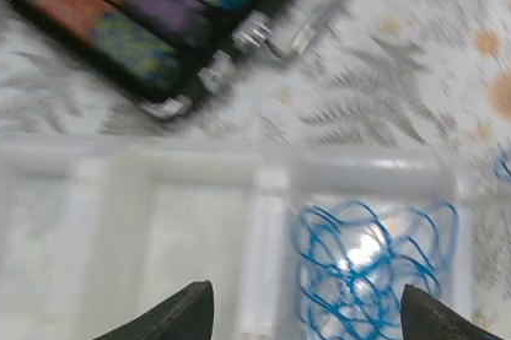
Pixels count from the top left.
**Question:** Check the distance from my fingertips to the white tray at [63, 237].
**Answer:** 21.5 cm from the fingertips.

